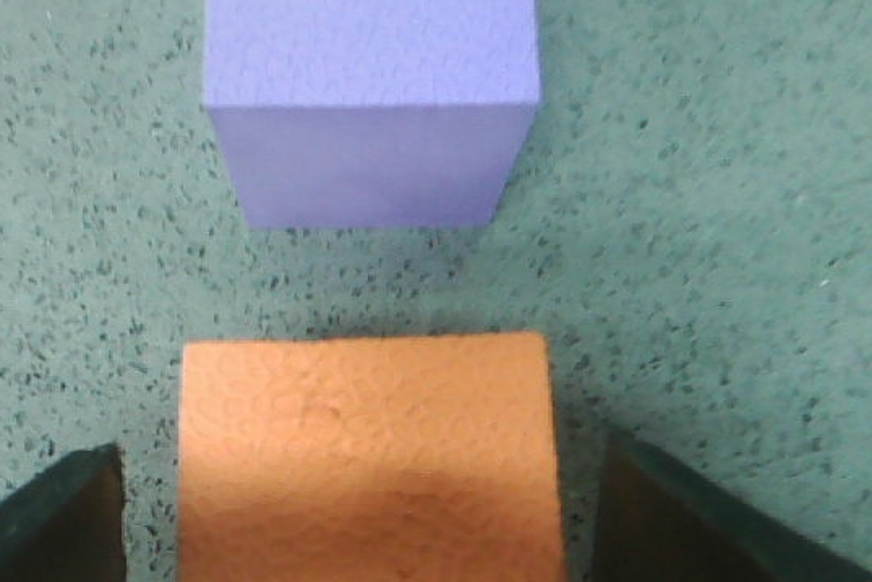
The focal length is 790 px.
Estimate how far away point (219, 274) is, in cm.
19.8
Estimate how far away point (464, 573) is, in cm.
12.0
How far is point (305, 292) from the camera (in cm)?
19.6
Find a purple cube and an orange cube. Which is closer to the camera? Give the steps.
Purple cube: at (370, 89), depth ≈ 14.3 cm
Orange cube: at (370, 527), depth ≈ 12.2 cm
Compare the depths: 12.2 < 14.3
Closer: orange cube
